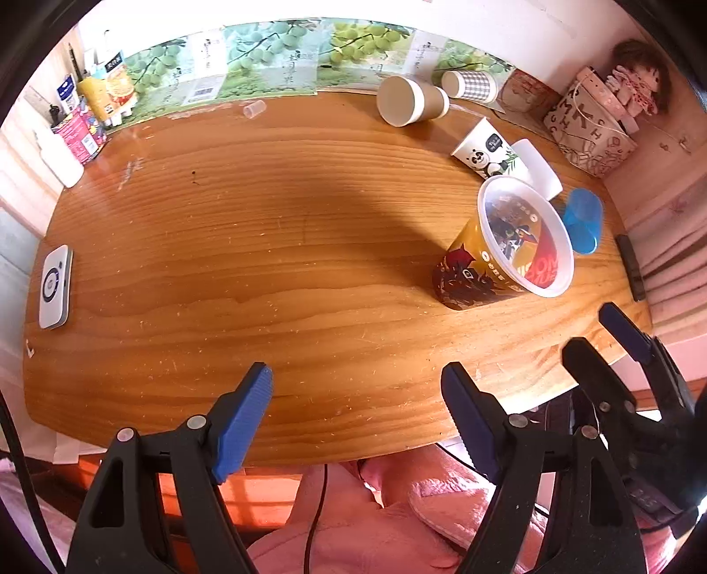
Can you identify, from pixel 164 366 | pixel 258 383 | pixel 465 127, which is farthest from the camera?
pixel 465 127

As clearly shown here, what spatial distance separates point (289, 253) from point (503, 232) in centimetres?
18.7

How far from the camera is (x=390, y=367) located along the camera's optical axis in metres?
0.219

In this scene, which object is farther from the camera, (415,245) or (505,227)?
(415,245)

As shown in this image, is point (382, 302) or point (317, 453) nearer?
point (317, 453)

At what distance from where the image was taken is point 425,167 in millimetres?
293

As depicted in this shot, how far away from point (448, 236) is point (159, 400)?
31.8cm

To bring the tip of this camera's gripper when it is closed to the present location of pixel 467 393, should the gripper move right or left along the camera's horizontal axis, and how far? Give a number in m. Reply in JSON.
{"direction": "right", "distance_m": 0.041}

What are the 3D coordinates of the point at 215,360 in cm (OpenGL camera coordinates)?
(-11.3, -5.2, -19.6)

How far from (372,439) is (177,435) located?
17.1 centimetres

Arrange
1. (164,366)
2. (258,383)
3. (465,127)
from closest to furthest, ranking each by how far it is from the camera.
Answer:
1. (258,383)
2. (164,366)
3. (465,127)

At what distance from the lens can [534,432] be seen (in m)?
0.063

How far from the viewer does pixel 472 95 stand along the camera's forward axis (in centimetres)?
34.0

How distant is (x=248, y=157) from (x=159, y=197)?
0.111 metres

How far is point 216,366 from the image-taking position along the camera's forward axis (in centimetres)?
19.5

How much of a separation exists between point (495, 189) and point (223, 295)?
9.00 inches

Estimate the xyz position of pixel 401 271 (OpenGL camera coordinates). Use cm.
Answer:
(4.3, 2.2, -24.6)

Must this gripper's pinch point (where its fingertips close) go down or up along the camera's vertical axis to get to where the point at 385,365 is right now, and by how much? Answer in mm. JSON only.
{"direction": "down", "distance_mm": 23}

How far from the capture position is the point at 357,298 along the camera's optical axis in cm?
23.2

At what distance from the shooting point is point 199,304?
0.207 metres

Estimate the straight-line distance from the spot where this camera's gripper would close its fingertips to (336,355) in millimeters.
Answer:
87

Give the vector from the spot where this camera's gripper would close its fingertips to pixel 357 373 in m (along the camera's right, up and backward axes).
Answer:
(0.003, -0.028, -0.083)

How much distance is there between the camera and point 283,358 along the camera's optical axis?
0.207m

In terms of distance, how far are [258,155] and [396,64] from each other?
0.321 metres

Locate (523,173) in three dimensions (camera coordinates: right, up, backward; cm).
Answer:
(20.8, 15.0, -26.3)

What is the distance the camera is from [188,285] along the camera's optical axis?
0.209 m

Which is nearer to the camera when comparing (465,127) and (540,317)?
(540,317)
